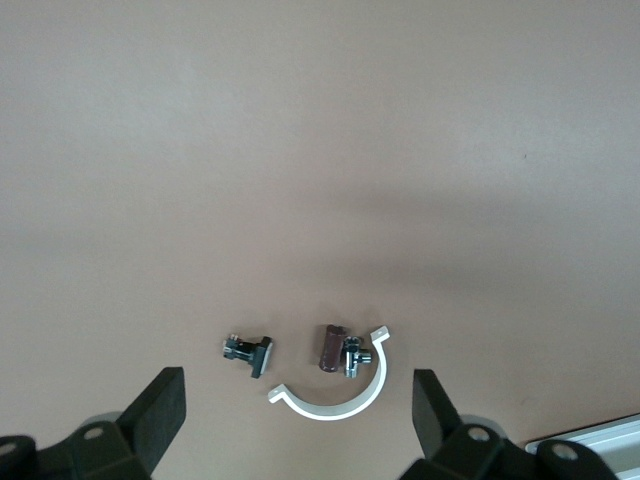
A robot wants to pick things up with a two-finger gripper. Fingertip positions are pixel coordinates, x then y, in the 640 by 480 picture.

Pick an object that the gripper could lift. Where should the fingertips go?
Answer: [[344, 389], [361, 414]]

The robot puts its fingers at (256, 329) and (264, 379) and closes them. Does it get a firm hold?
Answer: Yes

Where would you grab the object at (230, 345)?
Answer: [[217, 349], [277, 353]]

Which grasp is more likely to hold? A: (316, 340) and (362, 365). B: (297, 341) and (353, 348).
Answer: A

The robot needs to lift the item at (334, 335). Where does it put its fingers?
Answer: [[319, 331], [358, 372]]

